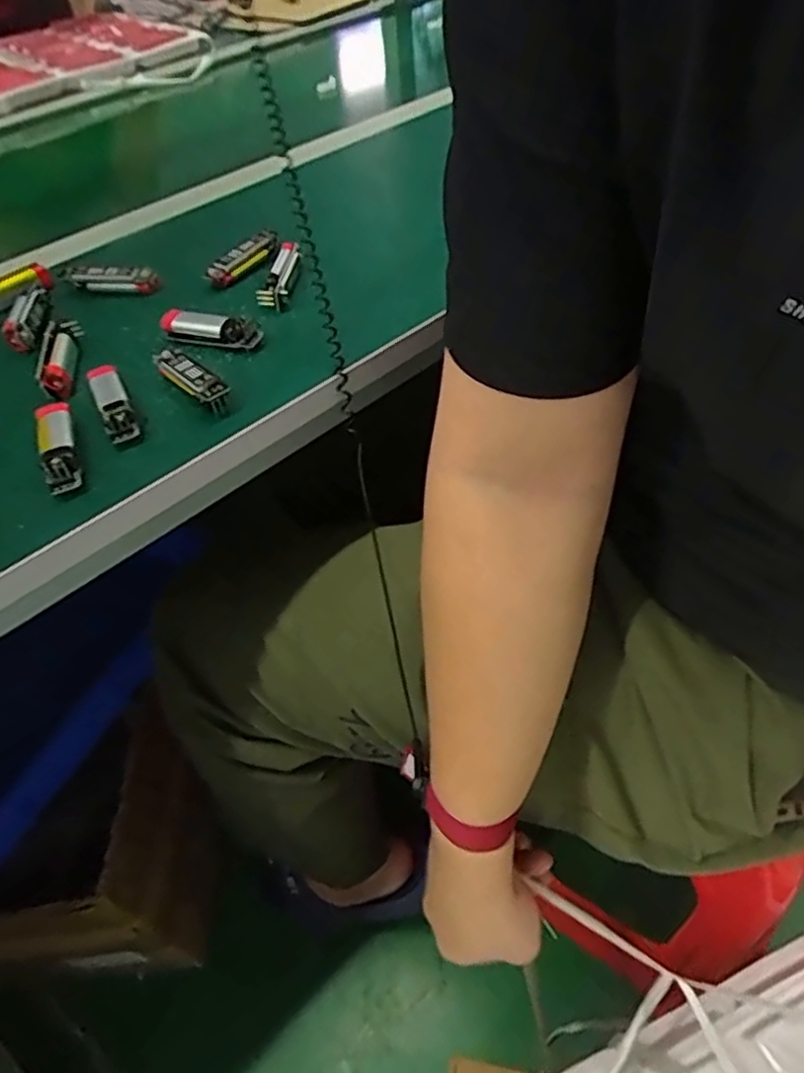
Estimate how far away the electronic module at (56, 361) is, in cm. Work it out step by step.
Edge pixels: (64, 322), (52, 400)
True span ~ 4.8 cm
Span in the image = sqrt((64 - 52)**2 + (400 - 322)**2) = 79 px
Focal length ~ 660 px
Depth = focal length * true span / span in the image = 660 * 4.8 / 79 = 40.1 cm
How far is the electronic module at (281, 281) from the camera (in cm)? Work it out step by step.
Edge pixels: (296, 243), (262, 308)
True span ~ 5.0 cm
Span in the image = sqrt((296 - 262)**2 + (308 - 243)**2) = 73 px
Depth = focal length * true span / span in the image = 660 * 5.0 / 73 = 45.2 cm
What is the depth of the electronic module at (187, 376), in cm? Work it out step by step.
Edge pixels: (157, 354), (226, 403)
True span ~ 4.9 cm
Span in the image = sqrt((226 - 157)**2 + (403 - 354)**2) = 85 px
Depth = focal length * true span / span in the image = 660 * 4.9 / 85 = 38.0 cm
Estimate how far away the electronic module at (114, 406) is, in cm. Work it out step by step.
Edge pixels: (99, 366), (130, 444)
True span ~ 4.7 cm
Span in the image = sqrt((130 - 99)**2 + (444 - 366)**2) = 84 px
Depth = focal length * true span / span in the image = 660 * 4.7 / 84 = 36.9 cm
